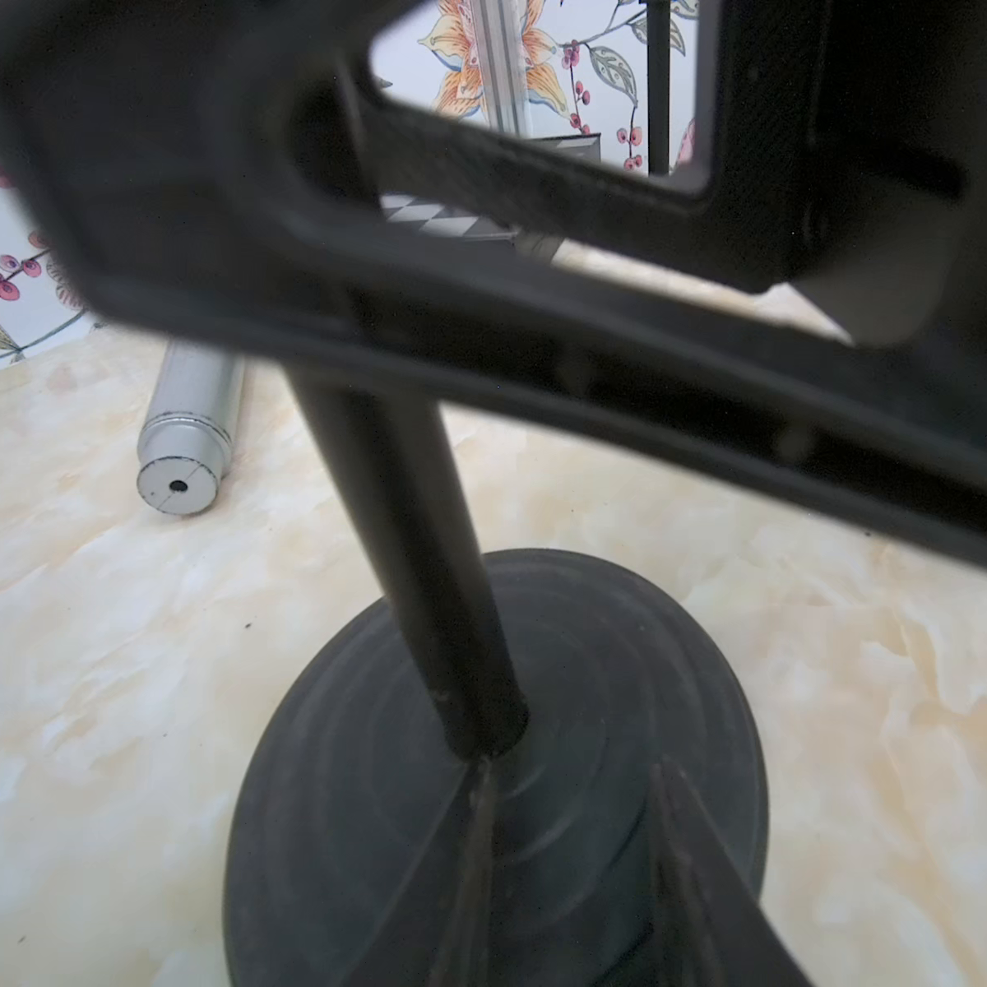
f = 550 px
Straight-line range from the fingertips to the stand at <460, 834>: 1.0 inches.
